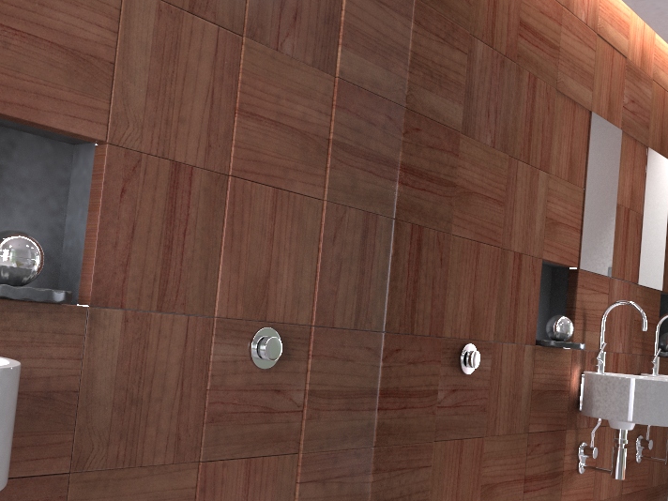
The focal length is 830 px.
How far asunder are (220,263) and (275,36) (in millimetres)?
554

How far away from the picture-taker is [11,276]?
1.45 metres

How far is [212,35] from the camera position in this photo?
1.84 meters

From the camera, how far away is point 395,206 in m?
2.33

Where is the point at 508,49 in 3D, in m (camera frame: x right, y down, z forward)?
(0.45, -0.52, 2.16)

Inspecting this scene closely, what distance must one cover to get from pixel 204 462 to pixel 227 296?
14.5 inches

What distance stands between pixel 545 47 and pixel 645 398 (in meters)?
0.90

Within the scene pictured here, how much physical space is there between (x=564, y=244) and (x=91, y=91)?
1.12m

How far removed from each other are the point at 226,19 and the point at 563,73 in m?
0.82

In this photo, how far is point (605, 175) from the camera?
194 centimetres

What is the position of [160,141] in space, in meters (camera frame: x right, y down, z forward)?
(-0.36, -0.22, 1.73)

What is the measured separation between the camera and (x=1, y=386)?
1084mm

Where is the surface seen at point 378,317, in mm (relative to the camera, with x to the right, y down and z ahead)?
(123, 184, 2276)

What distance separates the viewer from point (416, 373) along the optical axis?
2213 mm

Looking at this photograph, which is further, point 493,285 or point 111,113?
point 493,285

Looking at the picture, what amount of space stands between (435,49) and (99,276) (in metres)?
1.17

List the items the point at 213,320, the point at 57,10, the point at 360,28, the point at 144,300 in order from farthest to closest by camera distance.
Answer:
the point at 360,28 > the point at 213,320 > the point at 144,300 > the point at 57,10

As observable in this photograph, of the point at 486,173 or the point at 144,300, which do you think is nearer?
the point at 144,300

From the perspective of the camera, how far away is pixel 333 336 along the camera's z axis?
7.00 ft

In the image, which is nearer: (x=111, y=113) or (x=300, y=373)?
(x=111, y=113)

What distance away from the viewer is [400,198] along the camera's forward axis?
91.6 inches

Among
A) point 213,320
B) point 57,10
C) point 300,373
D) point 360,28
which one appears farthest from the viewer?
point 360,28

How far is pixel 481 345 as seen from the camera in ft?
6.87
